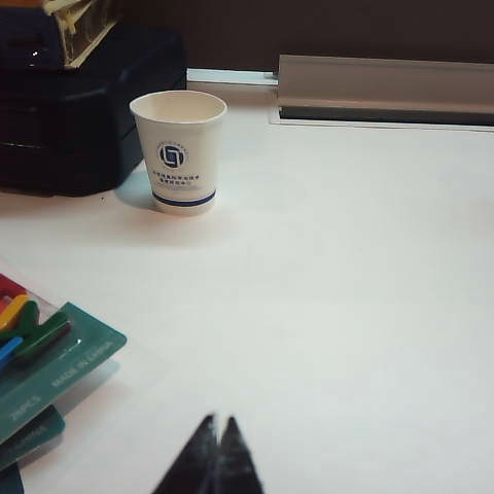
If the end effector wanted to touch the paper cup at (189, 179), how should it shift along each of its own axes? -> In the gripper's frame, the offset from the fingertips to the paper cup at (189, 179) is 52 mm to the left, 53 mm down and 286 mm forward.
